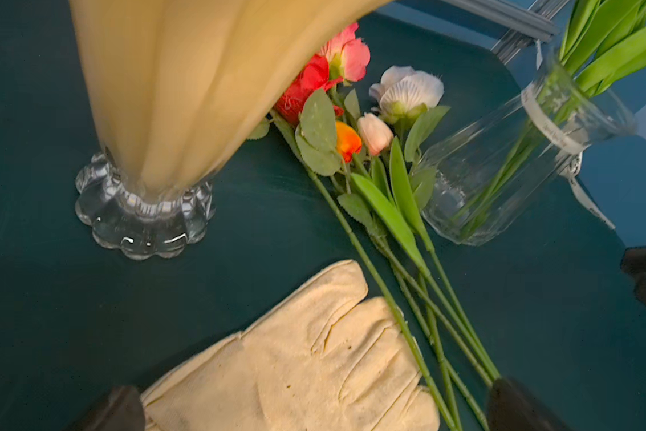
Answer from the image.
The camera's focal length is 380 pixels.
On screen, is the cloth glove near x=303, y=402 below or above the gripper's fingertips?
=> below
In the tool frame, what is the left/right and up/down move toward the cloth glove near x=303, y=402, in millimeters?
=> 9 to the left, 147 down
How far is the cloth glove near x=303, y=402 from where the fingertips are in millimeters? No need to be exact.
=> 173
